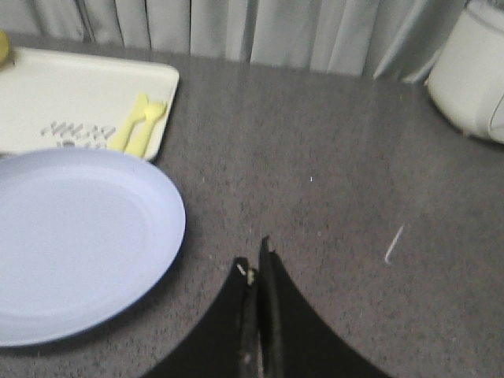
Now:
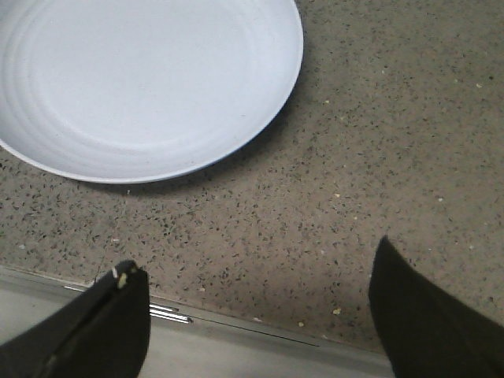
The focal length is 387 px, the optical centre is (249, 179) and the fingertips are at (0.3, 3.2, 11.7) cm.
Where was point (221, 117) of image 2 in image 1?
[123, 278]
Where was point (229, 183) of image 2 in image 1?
[131, 332]
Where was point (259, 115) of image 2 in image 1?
[154, 272]
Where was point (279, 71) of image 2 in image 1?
[170, 237]
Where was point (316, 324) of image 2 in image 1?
out of view
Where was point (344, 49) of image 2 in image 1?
[221, 217]
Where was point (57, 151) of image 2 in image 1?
out of view
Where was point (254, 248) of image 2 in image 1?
out of view
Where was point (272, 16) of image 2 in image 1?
[164, 201]
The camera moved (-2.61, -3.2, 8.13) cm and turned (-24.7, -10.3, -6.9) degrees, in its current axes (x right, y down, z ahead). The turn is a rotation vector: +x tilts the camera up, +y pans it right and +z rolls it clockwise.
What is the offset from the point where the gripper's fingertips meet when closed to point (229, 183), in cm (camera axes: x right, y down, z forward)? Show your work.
In image 1: (131, 332)
Lens distortion: small
Corrected for the turn = (131, 332) rotated by (24.7, 10.3, 6.9) degrees = (203, 146)
Disparity in y = 146 − 183 = -37 px
Pixels from centre = 146 − 179 = -33 px
Depth = (focal length × move down − pixels from centre × move ahead) ÷ disparity = (387 × (-3.2) − (-33) × 8.13) ÷ (-37) = (-1238.4 − (-268.29)) ÷ (-37) = -970.11 ÷ (-37) = 26.2 cm
Right of the camera = (x − centre x) × depth ÷ focal length = (229 − 249) × 26.2 ÷ 387 = -1.4 cm
Down from the camera = (y − centre y) × depth ÷ focal length = (183 − 179) × 26.2 ÷ 387 = 0.3 cm
Offset = (right, down, depth) − fingertips = (-1.4, 0.3, 26.2) − (0.3, 3.2, 11.7) = (-1.7, -2.9, 14.5) cm
If I closed now, would that point be between the fingertips? no
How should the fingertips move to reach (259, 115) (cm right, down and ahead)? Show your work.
In image 1: (154, 272)
Lens distortion: small
Corrected for the turn = (154, 272) rotated by (24.7, 10.3, 6.9) degrees = (226, 95)
Disparity in x = 226 − 259 = -33 px
Pixels from centre = 226 − 249 = -23 px
Depth = (focal length × move right − pixels from centre × move ahead) ÷ disparity = (387 × (-2.61) − (-23) × 8.13) ÷ (-33) = (-1010.07 − (-186.99)) ÷ (-33) = -823.08 ÷ (-33) = 24.9 cm
Right of the camera = (x − centre x) × depth ÷ focal length = (259 − 249) × 24.9 ÷ 387 = 0.6 cm
Down from the camera = (y − centre y) × depth ÷ focal length = (115 − 179) × 24.9 ÷ 387 = -4.1 cm
Offset = (right, down, depth) − fingertips = (0.6, -4.1, 24.9) − (0.3, 3.2, 11.7) = (0.3, -7.3, 13.2) cm
If I closed now, would that point be between the fingertips? no
